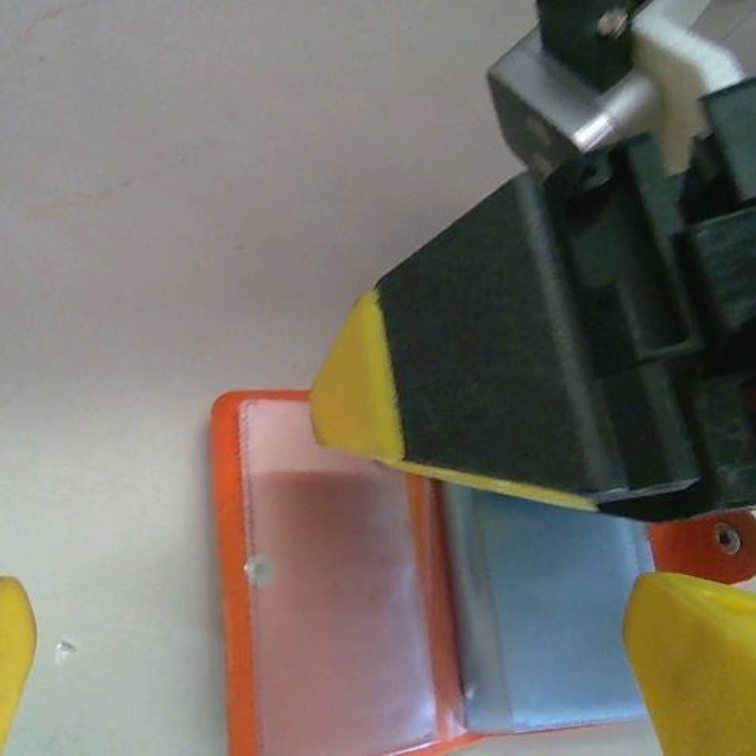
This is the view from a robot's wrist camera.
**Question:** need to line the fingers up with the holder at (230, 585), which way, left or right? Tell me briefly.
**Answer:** Left, judging by the image.

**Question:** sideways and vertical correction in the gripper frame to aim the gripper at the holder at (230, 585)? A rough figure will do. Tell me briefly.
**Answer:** Go 3 cm left and 5 cm down.

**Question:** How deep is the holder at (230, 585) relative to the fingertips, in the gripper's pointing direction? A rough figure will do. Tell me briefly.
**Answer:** Approx. 6 cm.

